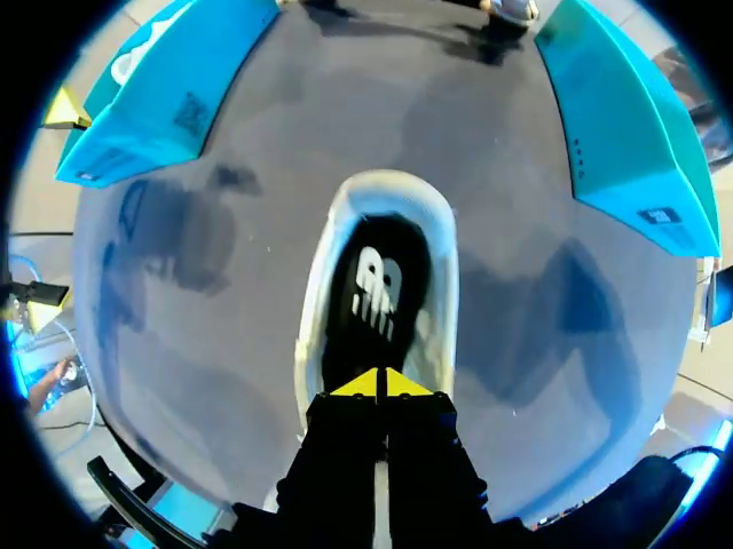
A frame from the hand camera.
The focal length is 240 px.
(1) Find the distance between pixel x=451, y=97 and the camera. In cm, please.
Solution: around 18.1 cm
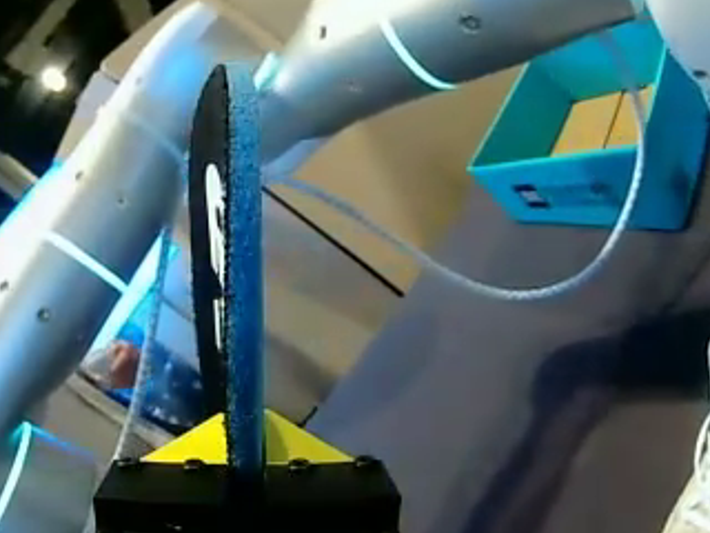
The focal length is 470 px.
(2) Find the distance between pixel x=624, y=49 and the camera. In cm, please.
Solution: around 62.6 cm
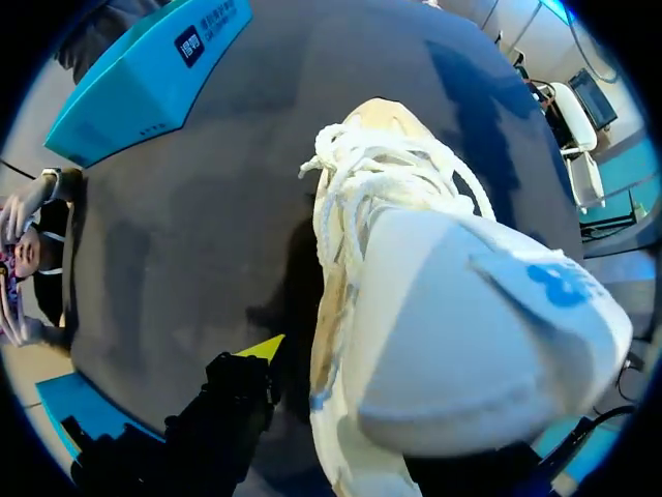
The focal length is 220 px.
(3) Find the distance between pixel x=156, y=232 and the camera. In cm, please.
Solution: around 17.8 cm
